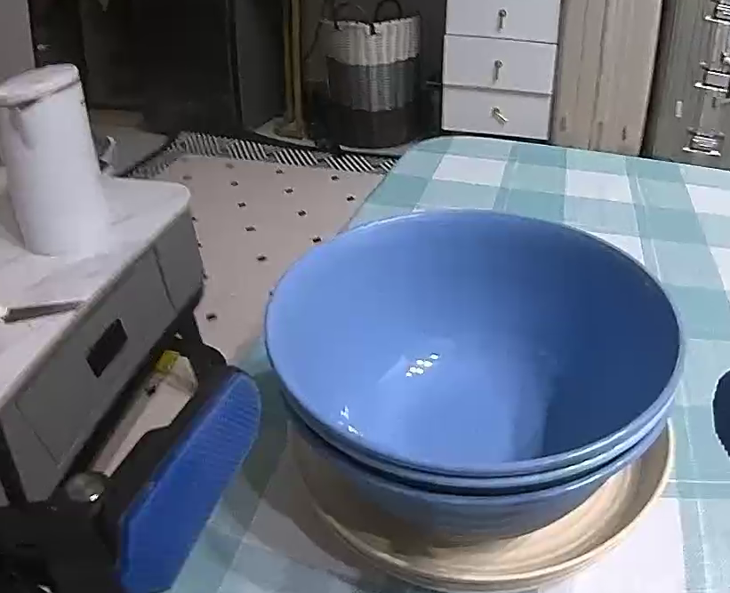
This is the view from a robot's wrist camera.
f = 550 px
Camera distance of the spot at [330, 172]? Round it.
1.64 meters

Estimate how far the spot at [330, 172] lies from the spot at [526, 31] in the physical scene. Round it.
0.73 meters

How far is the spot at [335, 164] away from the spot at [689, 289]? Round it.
1.41 meters

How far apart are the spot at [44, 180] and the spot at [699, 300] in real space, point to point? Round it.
0.73 meters

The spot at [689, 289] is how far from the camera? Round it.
0.40 meters

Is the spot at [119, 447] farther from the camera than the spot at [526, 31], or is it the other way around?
the spot at [526, 31]

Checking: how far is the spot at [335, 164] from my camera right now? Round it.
1.70 meters

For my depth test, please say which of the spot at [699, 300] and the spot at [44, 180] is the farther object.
the spot at [44, 180]

